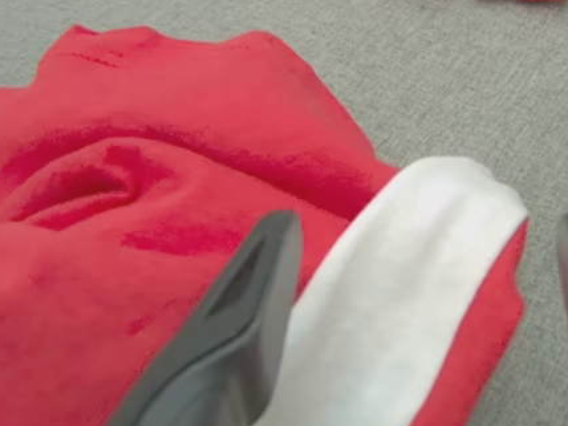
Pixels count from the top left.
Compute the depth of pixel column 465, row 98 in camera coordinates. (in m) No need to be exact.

approximately 0.25 m

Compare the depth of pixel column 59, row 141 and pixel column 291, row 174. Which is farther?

pixel column 59, row 141

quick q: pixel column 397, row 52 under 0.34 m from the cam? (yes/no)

yes

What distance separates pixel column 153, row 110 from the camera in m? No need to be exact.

approximately 0.16 m

